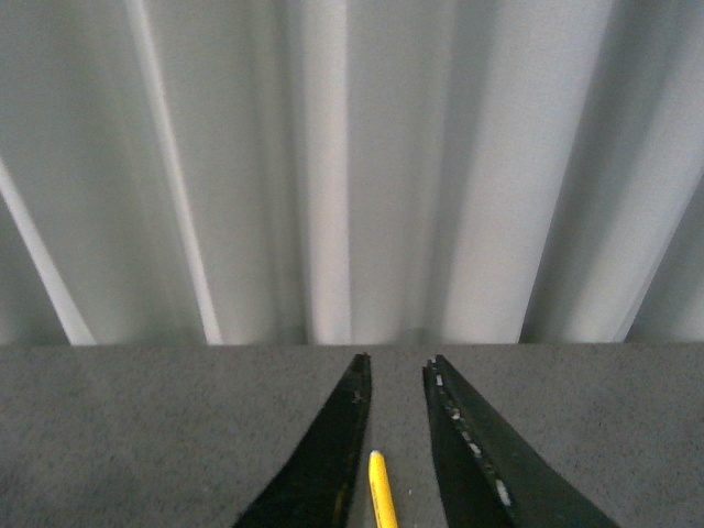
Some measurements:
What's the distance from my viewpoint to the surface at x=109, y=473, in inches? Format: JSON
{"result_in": 16.1}
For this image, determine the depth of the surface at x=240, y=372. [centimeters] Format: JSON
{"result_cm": 51.8}
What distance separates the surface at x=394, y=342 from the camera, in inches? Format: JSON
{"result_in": 22.6}
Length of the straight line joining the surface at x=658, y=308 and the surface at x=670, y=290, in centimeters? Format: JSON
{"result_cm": 2.9}
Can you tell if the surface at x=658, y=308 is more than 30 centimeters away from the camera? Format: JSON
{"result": true}
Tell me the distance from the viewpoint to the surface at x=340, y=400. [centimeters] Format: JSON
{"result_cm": 8.0}
